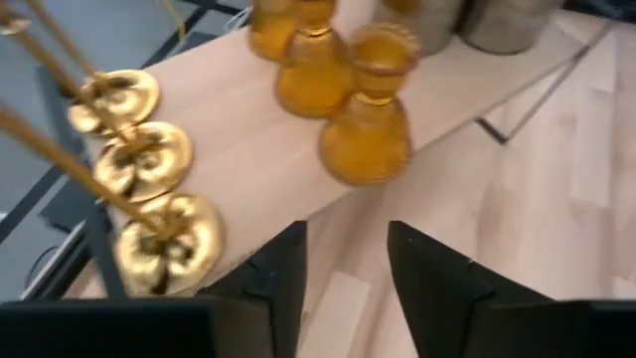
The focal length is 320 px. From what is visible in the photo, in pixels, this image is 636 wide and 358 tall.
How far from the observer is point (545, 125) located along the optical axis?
0.42 m

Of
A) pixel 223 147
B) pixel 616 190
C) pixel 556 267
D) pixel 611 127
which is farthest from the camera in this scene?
pixel 611 127

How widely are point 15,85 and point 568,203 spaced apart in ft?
7.27

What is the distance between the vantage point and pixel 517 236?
35.6 centimetres

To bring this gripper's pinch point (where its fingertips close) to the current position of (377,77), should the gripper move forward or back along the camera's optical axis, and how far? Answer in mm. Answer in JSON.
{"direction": "forward", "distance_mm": 53}

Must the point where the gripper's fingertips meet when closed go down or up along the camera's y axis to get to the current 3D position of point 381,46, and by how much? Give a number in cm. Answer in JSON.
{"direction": "up", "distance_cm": 9.1}

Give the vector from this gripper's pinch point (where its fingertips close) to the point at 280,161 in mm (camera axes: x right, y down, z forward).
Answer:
(-39, -34, 125)

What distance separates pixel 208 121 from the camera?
252 millimetres

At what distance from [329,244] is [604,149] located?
1.226ft

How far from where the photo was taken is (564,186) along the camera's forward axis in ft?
1.26

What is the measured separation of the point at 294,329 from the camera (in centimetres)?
8.4

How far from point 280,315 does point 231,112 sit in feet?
0.71

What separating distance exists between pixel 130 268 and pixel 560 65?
14.61 inches

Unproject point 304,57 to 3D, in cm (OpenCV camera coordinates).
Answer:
(-1.1, -8.8, 22.6)

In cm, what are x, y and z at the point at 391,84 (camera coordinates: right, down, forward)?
(3.6, -5.1, 16.6)

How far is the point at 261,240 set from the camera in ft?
0.68

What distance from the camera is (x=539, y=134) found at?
418 mm

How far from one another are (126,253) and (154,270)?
22 millimetres

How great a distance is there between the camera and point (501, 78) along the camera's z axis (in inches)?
10.60

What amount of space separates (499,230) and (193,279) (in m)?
0.32

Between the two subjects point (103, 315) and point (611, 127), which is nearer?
point (103, 315)

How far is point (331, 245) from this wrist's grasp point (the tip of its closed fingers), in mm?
251

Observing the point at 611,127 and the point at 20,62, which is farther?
the point at 20,62

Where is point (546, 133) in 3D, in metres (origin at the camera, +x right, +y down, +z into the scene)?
(0.296, -0.064, 0.419)

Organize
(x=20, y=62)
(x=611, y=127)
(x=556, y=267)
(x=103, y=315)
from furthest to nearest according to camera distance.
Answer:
(x=20, y=62)
(x=611, y=127)
(x=556, y=267)
(x=103, y=315)

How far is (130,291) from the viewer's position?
192mm
